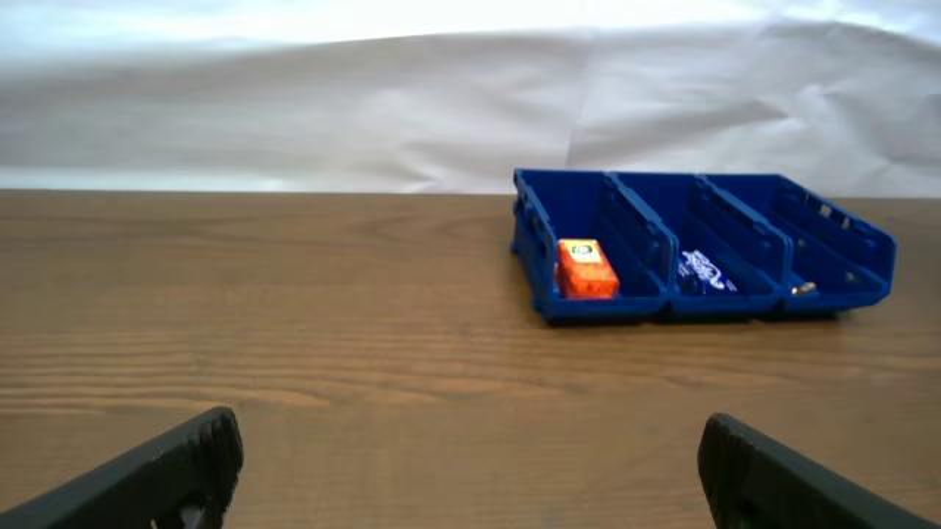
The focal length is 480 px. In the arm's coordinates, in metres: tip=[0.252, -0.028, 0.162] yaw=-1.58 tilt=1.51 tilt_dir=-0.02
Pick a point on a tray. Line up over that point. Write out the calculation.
Tray: pixel (603, 307)
Going straight down, the gripper lands: below the picture
Error right in the picture ≈ 0.111 m
Error up in the picture ≈ 0.257 m
Picture right, in the arm's axes = (cos(yaw), sin(yaw)) = (cos(-1.58), sin(-1.58)) = (-0.009, -1.000)
Picture up, in the arm's axes = (-sin(yaw), cos(yaw)) = (1.000, -0.009)
Move = error right · picture right + error up · picture up = 0.111 · (-0.009, -1.000) + 0.257 · (1.000, -0.009) = (0.256, -0.113) m
Goal = tip + move = (0.252, -0.028) + (0.256, -0.113) = (0.508, -0.141) m
Distance to move = √(0.256² + (-0.113)²) = 0.280 m
Lined up before the move (within 0.02 m)? 0.280 ≥ 0.02, so no
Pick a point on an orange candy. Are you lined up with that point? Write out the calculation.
Orange candy: pixel (587, 268)
Going straight down, the gripper lands: below the picture
Error right in the picture ≈ 0.097 m
Error up in the picture ≈ 0.283 m
Picture right, in the arm's axes = (cos(yaw), sin(yaw)) = (cos(-1.58), sin(-1.58)) = (-0.009, -1.000)
Picture up, in the arm's axes = (-sin(yaw), cos(yaw)) = (1.000, -0.009)
Move = error right · picture right + error up · picture up = 0.097 · (-0.009, -1.000) + 0.283 · (1.000, -0.009) = (0.282, -0.100) m
Goal = tip + move = (0.252, -0.028) + (0.282, -0.100) = (0.534, -0.128) m
Distance to move = √(0.282² + (-0.100)²) = 0.299 m
Lined up (within 0.02 m)? 0.299 ≥ 0.02, so no
